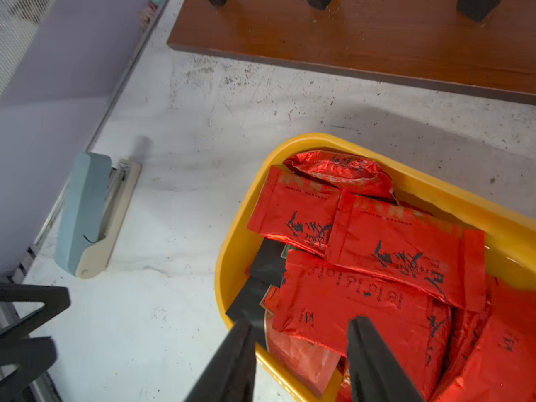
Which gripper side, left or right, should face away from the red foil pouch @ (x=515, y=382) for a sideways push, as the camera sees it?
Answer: left
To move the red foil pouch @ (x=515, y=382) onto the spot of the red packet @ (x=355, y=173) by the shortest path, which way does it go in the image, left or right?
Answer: left
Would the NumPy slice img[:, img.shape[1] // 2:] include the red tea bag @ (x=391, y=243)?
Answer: yes
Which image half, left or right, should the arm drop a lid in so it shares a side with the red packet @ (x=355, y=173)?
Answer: right
